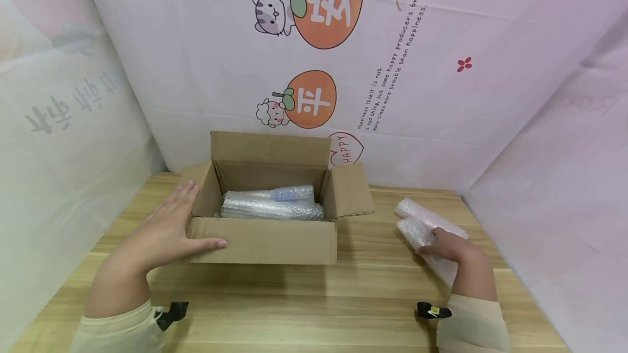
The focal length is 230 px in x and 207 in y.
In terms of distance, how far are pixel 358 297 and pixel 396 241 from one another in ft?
0.662

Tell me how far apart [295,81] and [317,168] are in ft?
0.743

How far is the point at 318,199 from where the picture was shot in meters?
0.615

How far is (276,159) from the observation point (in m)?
0.524

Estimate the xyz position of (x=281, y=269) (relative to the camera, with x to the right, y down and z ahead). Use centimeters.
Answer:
(-6.0, 23.6, 52.5)

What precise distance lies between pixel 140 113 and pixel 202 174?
0.299 m

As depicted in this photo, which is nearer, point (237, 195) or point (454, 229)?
point (237, 195)

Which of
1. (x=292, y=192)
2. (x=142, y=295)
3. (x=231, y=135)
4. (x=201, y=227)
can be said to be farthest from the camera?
(x=292, y=192)

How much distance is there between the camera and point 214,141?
494 millimetres

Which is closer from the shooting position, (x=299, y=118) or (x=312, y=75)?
(x=312, y=75)

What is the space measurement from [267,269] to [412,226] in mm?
381

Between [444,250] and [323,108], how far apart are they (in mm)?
443

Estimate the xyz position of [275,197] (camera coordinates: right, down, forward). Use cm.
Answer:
(-7.6, 5.8, 55.6)

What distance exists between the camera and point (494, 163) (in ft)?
2.321

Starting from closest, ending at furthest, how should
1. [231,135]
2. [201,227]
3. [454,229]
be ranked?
[201,227] → [231,135] → [454,229]

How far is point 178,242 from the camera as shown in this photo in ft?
1.135

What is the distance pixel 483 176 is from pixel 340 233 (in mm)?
503

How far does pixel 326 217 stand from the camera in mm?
530

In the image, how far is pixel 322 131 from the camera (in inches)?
24.83

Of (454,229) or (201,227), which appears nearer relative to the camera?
(201,227)

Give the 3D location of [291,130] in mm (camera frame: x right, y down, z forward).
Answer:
(-44, -136, 627)

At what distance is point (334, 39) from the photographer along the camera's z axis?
18.38 inches

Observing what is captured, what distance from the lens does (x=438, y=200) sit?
81.9 centimetres
